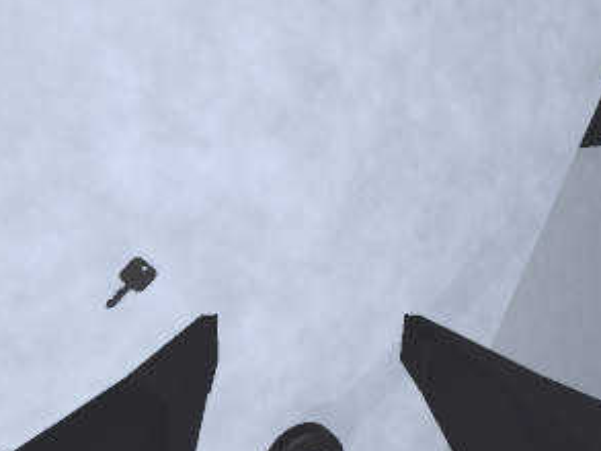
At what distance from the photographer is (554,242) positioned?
2088mm

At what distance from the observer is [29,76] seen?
0.24 metres

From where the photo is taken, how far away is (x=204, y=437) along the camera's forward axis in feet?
1.03

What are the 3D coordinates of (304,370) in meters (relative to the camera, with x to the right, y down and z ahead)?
(0.002, 0.148, 0.363)

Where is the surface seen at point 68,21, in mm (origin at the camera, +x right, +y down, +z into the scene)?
(-156, -133, 250)

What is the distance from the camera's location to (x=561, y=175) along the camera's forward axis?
55.1 cm

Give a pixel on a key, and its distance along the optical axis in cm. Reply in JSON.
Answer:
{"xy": [134, 279], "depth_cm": 27.5}

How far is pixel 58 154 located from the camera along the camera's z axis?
0.25 m

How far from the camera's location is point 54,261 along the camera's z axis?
25.0 centimetres

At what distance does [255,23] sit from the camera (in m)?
0.32

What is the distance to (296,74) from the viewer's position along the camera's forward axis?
1.107ft
